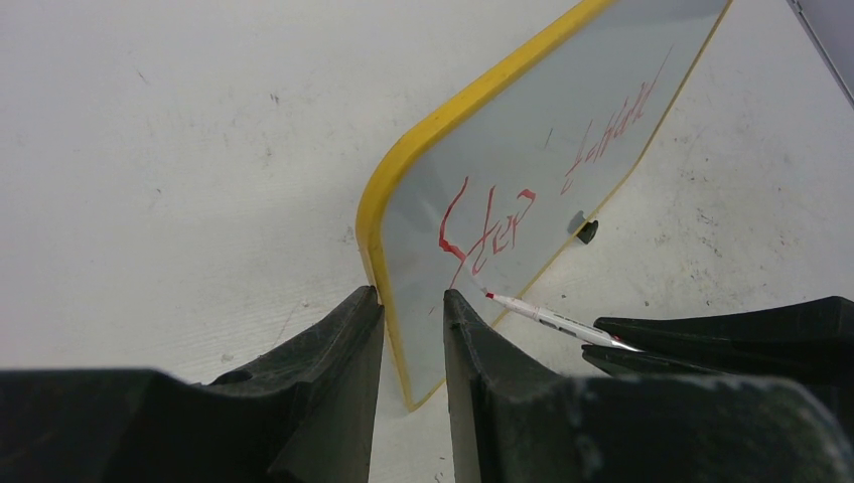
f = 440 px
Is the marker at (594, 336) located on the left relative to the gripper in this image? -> No
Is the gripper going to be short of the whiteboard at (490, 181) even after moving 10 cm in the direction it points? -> No
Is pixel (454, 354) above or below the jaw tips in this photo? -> Pixel (454, 354) appears below the jaw tips in the photo.
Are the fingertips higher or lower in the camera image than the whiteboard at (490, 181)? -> In the camera image, the fingertips appear lower than the whiteboard at (490, 181).
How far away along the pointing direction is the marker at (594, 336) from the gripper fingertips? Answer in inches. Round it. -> About 2 in, forward only.
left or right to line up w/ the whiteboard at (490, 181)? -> That's right.
